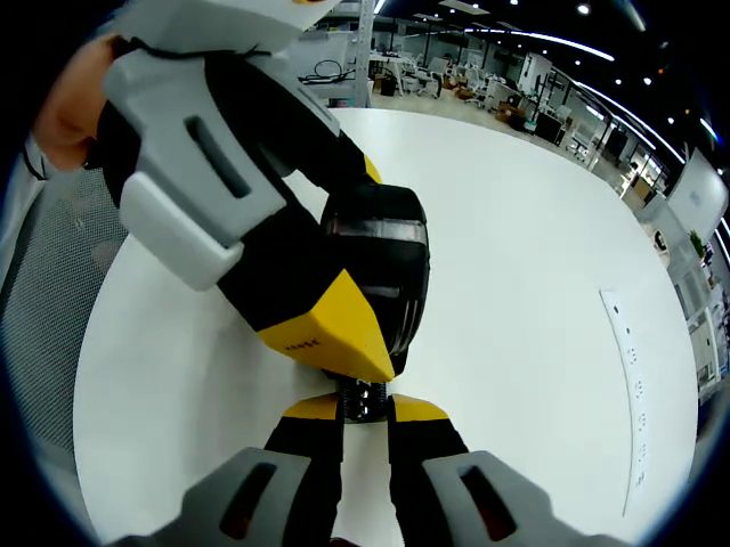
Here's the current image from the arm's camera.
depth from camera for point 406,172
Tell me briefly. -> Depth: 25.6 centimetres.
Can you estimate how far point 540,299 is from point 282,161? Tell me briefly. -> Looks like 21.6 centimetres.
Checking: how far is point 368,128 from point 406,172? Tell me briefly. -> It's about 15.2 centimetres.
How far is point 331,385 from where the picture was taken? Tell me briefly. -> It's about 12.6 centimetres away.
